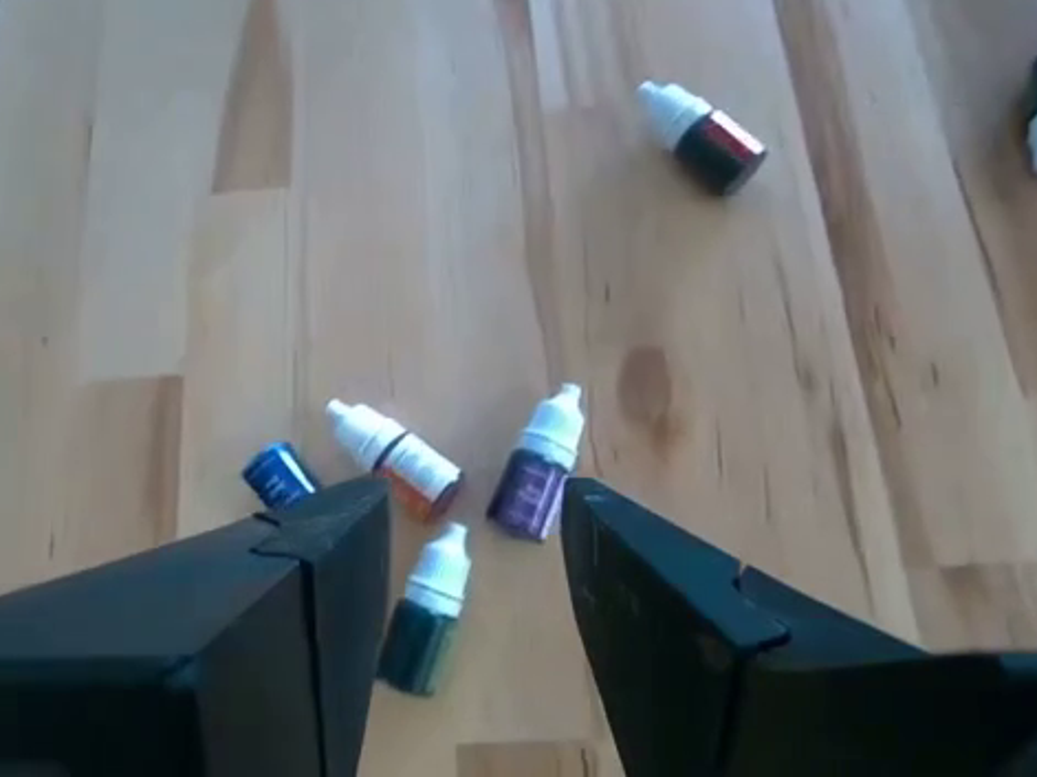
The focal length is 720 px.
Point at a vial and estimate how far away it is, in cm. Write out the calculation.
Pixel: (525, 505)
Endpoints: (513, 533), (578, 386)
Apparent span = √((578 − 513)² + (533 − 386)²) = 161 px
Physical span ≈ 5.0 cm
Depth = focal length × physical span / apparent span = 720 × 5.0 / 161 = 22.4 cm
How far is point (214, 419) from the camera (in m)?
0.244
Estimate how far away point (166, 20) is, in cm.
29.5
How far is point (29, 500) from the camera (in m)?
0.245
